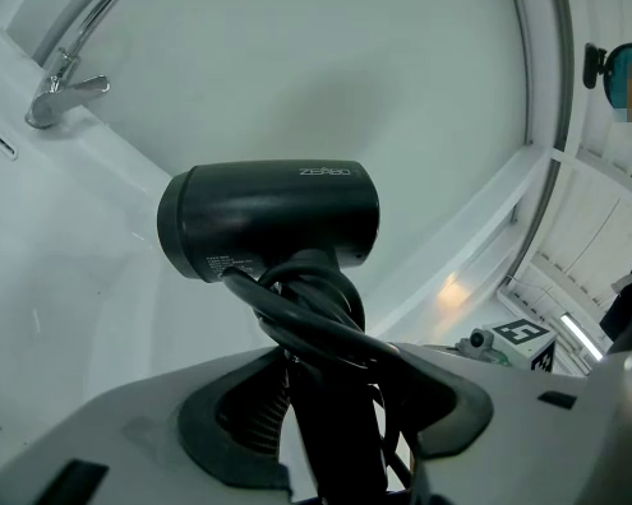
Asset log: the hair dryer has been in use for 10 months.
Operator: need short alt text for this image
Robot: Black hair dryer held over a white basin
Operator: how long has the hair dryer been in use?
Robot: The hair dryer has been in use for 10 months.
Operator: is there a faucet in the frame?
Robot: Yes, at the upper left.
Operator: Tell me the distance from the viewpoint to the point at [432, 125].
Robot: About 55.6 centimeters
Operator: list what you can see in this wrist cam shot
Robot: A black hair dryer with its cord wrapped around the handle, a chrome faucet, a white basin, gripper jaws, and a white cube with black marker patterns.
